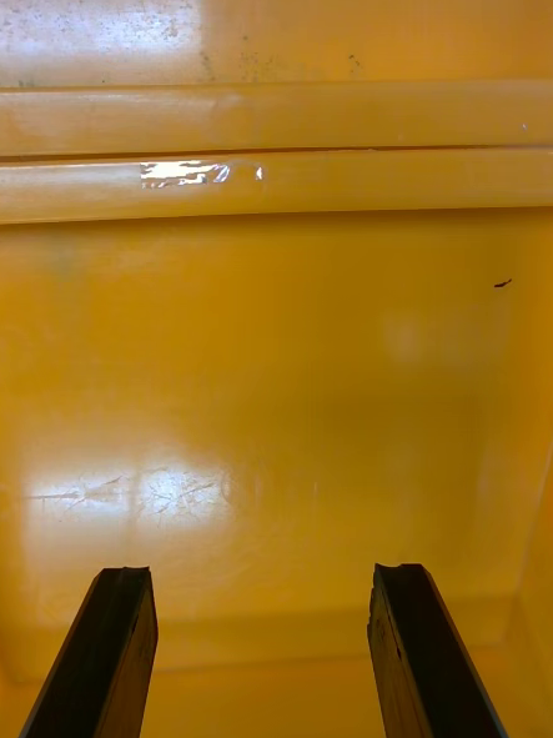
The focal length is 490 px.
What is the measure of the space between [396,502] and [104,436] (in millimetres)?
149

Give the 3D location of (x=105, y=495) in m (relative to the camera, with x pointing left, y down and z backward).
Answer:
(0.083, 0.061, -0.239)

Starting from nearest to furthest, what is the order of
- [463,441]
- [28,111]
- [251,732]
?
1. [28,111]
2. [463,441]
3. [251,732]

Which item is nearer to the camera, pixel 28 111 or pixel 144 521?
pixel 28 111

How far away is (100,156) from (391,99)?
74 millimetres

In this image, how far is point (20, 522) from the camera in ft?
0.796

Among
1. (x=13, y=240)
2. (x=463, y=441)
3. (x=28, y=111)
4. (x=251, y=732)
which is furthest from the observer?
(x=251, y=732)

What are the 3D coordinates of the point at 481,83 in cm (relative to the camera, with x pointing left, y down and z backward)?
(-5.1, -7.1, -11.9)

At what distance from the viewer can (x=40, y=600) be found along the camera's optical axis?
0.869 ft

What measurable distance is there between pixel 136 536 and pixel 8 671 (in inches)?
5.01

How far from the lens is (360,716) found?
27.7 centimetres

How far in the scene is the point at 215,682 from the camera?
0.956ft

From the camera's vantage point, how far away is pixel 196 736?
0.270m

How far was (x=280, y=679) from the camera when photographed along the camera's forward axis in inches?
11.55

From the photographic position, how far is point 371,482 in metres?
0.249

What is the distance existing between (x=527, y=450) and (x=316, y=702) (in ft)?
0.604

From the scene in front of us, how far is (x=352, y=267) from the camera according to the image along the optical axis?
201 millimetres

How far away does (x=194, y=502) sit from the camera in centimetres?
24.5

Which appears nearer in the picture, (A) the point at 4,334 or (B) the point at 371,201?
(B) the point at 371,201

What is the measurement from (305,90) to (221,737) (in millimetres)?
310

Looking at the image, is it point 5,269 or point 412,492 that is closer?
point 5,269

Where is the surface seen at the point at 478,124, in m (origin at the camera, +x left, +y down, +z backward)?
(-0.051, -0.062, -0.122)

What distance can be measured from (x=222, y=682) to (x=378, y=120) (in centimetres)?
30.5
